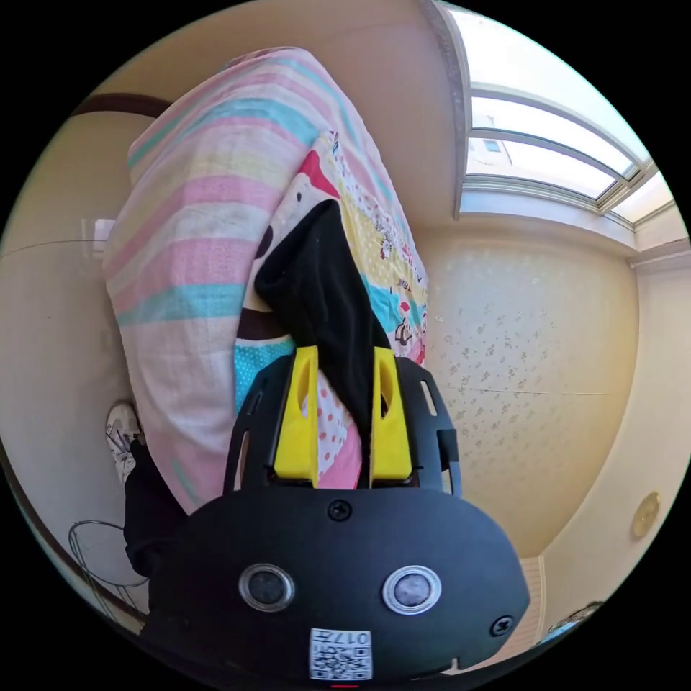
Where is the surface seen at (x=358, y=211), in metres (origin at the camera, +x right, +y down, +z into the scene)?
(0.017, -0.259, 0.318)

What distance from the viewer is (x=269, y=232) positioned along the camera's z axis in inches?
5.96

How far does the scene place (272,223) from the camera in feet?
0.499

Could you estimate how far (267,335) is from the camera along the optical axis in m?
0.168

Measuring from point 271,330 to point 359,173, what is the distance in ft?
1.230

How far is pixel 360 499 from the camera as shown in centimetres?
4.8

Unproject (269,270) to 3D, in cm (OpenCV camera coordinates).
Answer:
(-6.8, -7.1, 15.7)

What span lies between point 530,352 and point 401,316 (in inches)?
52.18

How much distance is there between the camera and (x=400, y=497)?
0.159 ft

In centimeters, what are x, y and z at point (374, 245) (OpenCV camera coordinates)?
(5.6, -23.2, 40.1)

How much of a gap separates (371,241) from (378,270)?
0.068 m

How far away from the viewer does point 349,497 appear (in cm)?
4.9

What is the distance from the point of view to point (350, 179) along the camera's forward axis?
28.1cm

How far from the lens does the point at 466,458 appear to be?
150.5cm

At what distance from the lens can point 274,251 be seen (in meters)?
0.159
